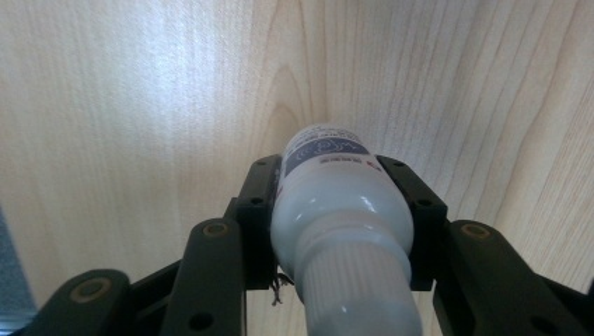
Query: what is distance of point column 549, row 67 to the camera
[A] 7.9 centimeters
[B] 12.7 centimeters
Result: B
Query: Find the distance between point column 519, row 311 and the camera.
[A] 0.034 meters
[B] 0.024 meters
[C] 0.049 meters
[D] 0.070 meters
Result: C
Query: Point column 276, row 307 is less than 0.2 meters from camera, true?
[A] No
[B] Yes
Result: B
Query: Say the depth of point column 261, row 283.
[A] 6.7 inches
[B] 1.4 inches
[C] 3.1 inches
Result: C
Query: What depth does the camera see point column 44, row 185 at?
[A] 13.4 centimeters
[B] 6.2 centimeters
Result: A
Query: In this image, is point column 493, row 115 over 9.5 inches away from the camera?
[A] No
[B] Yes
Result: A
